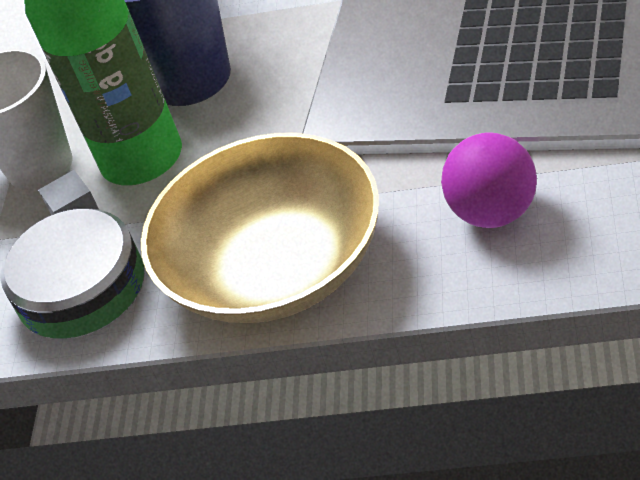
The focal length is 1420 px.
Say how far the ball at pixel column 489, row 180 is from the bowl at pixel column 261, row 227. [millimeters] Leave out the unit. 159
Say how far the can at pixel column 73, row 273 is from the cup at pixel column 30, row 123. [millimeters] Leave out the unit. 126
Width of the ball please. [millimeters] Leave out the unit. 55
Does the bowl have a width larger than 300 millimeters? no
